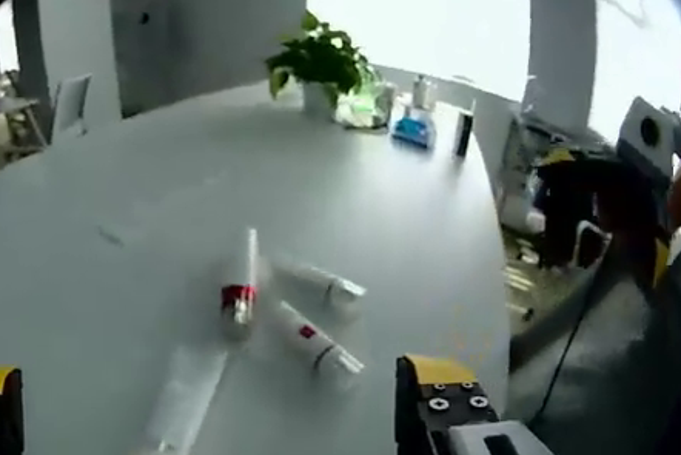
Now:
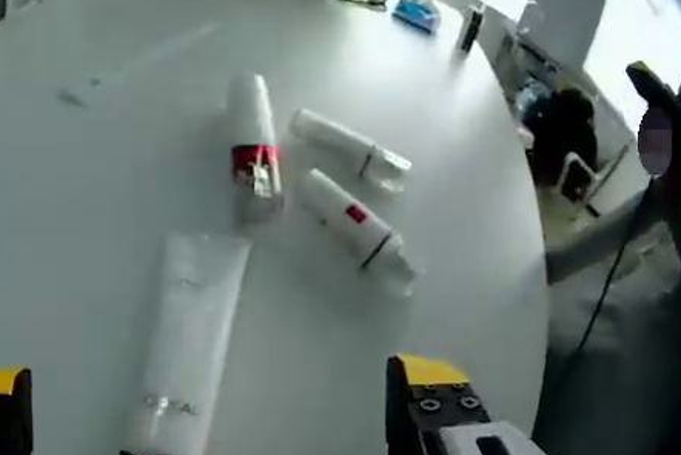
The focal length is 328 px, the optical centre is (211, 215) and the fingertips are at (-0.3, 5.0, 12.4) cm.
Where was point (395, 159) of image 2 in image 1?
[351, 287]
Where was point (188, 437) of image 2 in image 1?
out of view
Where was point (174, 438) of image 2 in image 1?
out of view
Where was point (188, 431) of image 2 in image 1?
out of view
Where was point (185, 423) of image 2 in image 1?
out of view
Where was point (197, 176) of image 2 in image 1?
[195, 307]
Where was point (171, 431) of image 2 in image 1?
out of view
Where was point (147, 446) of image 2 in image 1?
out of view
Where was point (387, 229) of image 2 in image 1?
[330, 342]
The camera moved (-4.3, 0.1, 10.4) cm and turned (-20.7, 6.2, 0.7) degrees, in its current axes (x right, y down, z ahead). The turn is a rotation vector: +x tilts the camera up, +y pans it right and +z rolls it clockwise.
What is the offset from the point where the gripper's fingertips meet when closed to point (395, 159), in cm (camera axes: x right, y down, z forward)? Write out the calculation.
Same point in image 1: (351, 287)
Lens distortion: too large to triangulate
Depth ≈ 25.3 cm
Right of the camera ≈ 16.2 cm
Down from the camera ≈ -4.9 cm
Offset = (right, down, depth) - fingertips = (16.2, -4.9, 25.3) - (-0.3, 5.0, 12.4) = (16.5, -9.9, 12.9) cm
Is that point where the fingertips would close? no
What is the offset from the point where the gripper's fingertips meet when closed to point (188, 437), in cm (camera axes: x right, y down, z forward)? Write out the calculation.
Same point in image 1: out of view, so can't triangulate
Depth ≈ 13.7 cm
Right of the camera ≈ -1.1 cm
Down from the camera ≈ 11.1 cm
Offset = (right, down, depth) - fingertips = (-1.1, 11.1, 13.7) - (-0.3, 5.0, 12.4) = (-0.8, 6.1, 1.3) cm
Is that point where the fingertips would close? no
